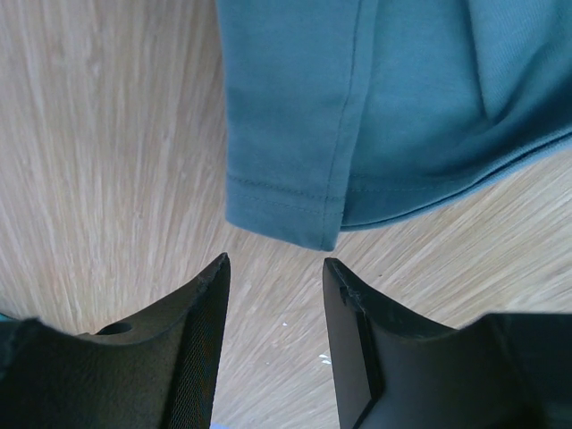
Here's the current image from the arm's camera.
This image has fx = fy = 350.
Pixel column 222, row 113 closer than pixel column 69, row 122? Yes
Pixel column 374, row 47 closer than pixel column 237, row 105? Yes
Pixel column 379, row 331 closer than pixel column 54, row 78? Yes
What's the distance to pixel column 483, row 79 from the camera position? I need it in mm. Approximately 108 mm
